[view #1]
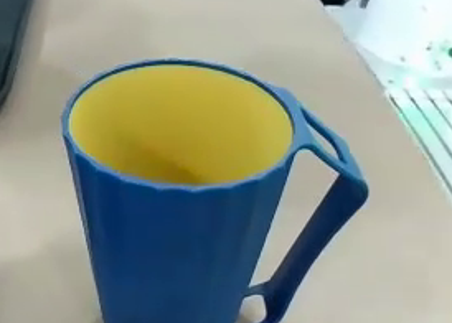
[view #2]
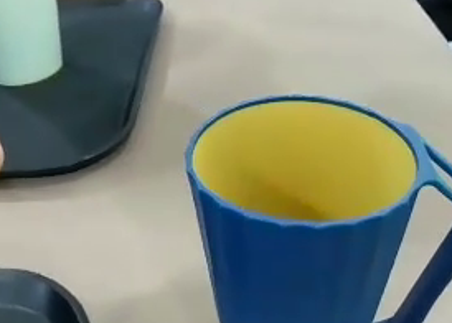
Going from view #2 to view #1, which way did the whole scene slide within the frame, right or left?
left

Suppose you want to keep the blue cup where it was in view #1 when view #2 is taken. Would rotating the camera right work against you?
no

